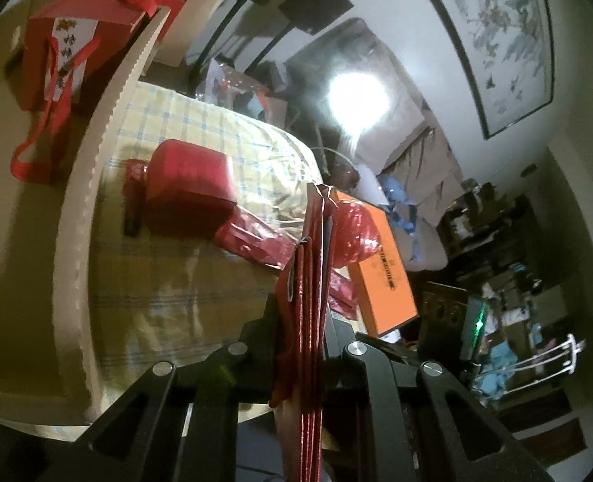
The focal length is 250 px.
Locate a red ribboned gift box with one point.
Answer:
(77, 39)

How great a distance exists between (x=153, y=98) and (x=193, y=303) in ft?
0.91

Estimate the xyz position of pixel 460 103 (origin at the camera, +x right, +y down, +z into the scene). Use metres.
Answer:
(1.133, -0.948, 1.242)

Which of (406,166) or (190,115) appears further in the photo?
(406,166)

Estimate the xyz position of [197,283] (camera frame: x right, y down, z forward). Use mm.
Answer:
(-96, 41, 224)

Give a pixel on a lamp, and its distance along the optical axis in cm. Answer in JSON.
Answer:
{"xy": [359, 99], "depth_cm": 64.5}

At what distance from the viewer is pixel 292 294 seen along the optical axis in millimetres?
90

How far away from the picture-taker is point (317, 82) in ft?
2.81

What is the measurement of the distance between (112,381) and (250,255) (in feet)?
0.64

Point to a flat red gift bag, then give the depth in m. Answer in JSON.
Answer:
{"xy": [308, 321], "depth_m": 0.085}

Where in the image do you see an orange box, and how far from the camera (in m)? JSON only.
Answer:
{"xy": [383, 269], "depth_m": 0.484}

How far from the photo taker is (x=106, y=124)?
0.10 metres

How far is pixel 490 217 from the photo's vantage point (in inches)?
98.01

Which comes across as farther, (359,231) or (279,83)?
(279,83)

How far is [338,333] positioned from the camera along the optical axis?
91mm

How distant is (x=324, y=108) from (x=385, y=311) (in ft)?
1.99

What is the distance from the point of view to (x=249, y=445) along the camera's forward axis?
0.595ft

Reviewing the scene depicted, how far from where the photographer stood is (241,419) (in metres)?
0.19

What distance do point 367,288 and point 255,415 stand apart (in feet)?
0.92

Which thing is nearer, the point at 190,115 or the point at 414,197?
the point at 190,115

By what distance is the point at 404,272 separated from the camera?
0.56 m
